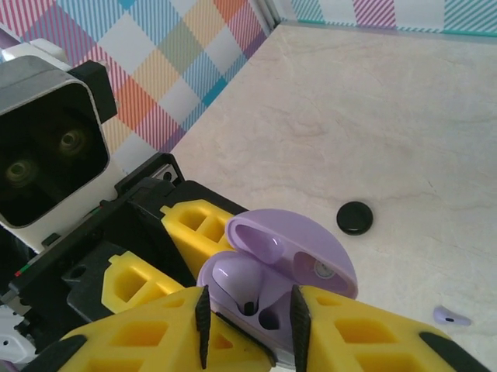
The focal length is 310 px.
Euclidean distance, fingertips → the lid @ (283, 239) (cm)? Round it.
around 2 cm
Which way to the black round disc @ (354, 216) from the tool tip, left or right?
right
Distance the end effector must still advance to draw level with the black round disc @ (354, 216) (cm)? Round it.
around 29 cm
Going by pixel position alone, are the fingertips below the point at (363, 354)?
no
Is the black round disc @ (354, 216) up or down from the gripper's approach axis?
down
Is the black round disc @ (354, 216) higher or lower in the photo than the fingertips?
higher
